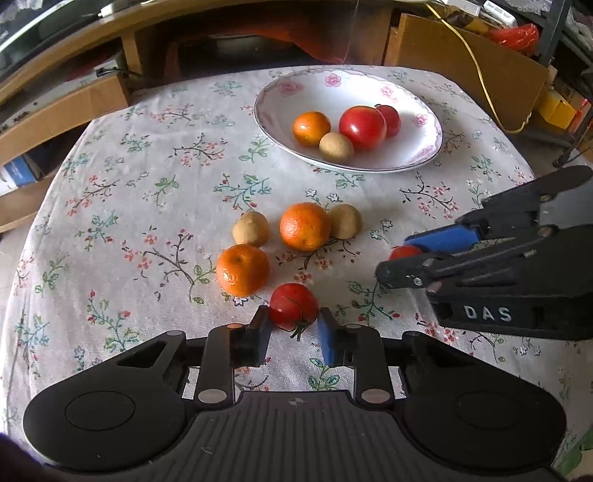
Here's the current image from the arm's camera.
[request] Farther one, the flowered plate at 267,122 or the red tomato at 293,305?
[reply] The flowered plate
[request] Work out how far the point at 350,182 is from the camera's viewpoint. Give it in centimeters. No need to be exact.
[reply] 23 cm
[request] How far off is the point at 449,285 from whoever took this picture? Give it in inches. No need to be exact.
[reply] 4 in
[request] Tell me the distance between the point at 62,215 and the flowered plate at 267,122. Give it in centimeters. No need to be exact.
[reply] 22 cm
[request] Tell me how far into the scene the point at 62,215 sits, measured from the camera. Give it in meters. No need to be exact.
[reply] 0.19 m
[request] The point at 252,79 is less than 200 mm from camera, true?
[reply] No
